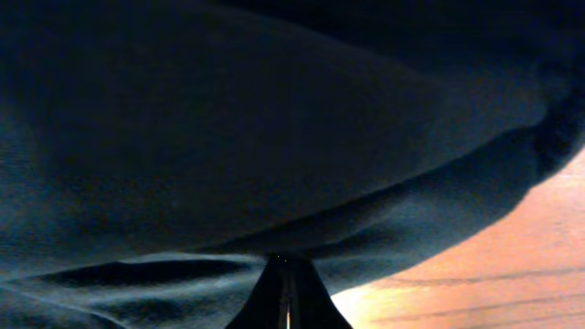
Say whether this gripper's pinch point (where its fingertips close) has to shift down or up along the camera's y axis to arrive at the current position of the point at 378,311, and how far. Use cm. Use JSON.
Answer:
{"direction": "down", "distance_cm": 2.6}

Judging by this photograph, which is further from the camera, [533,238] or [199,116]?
[533,238]

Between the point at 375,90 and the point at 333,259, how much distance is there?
5.6 centimetres

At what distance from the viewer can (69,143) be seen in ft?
0.234

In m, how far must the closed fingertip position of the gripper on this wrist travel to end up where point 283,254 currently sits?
0.007

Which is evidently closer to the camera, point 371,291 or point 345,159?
point 345,159

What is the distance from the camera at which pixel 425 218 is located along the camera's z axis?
94 millimetres

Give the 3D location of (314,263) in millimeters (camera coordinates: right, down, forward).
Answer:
(8, 33, 98)

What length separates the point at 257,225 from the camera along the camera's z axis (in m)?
0.086

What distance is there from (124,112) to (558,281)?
6.80 inches

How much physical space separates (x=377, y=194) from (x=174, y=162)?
0.057 meters

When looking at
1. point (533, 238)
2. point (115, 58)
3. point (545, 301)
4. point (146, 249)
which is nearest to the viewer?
point (115, 58)

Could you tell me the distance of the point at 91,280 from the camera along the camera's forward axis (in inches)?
3.62

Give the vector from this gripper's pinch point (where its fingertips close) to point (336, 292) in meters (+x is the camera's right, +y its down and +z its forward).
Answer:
(0.018, 0.013, 0.015)

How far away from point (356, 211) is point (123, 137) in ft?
0.215

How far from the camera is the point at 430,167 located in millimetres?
86

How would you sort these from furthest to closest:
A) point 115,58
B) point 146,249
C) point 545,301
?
point 545,301 > point 146,249 > point 115,58

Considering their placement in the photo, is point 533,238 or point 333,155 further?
point 533,238

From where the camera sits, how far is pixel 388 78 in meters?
0.073

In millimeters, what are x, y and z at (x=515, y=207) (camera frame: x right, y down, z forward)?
(74, 15, 96)

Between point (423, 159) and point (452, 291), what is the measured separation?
7.0cm

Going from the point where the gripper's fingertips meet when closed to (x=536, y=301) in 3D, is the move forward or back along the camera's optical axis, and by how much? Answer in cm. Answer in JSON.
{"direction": "forward", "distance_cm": 3.6}

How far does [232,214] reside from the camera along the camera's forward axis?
84 mm

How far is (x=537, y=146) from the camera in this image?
8.6cm

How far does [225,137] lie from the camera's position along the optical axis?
7.4 cm

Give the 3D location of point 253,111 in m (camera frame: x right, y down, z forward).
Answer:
(-0.009, -0.013, 0.072)
